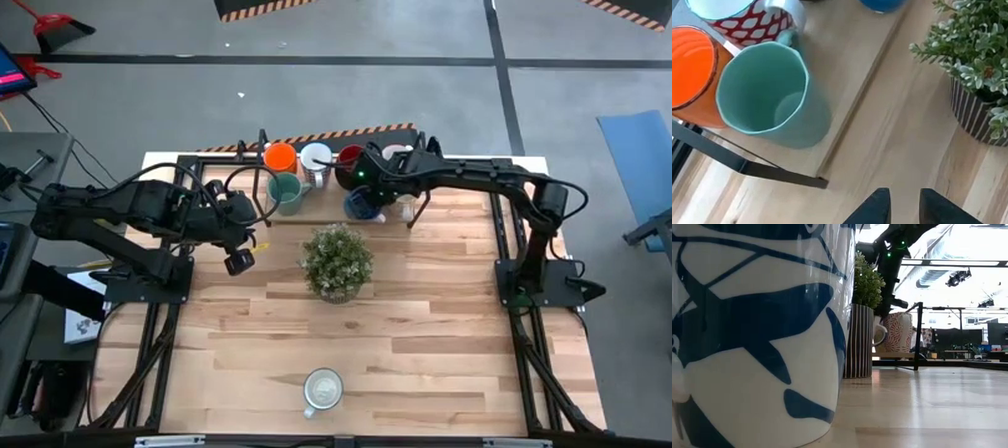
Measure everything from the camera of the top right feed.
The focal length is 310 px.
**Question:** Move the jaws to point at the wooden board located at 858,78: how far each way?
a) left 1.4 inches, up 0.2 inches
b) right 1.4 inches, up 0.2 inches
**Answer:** a

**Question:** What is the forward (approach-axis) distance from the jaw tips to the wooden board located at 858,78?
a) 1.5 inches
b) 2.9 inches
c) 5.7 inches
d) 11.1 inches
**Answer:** d

